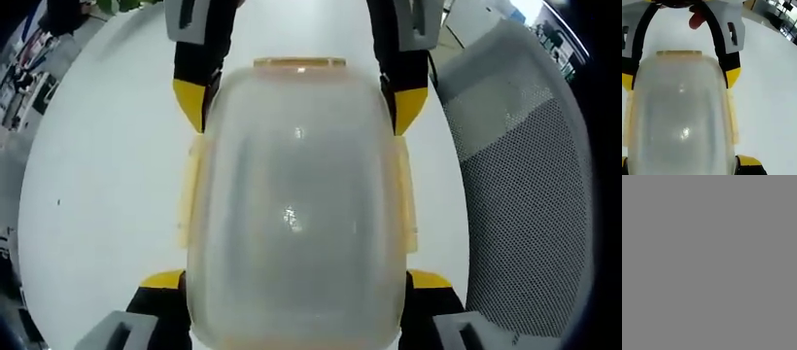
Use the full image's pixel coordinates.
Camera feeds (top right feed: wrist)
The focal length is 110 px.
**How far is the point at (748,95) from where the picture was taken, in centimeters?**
Approximately 22.8 cm.

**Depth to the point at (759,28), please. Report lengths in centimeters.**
The camera is 48.0 cm from the point at (759,28).

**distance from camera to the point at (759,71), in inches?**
11.1 in from the camera.

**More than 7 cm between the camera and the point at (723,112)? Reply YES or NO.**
YES

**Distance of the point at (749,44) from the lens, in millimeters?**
Looks like 341 mm.

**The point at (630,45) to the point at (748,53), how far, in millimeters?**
It comes to 307 mm.

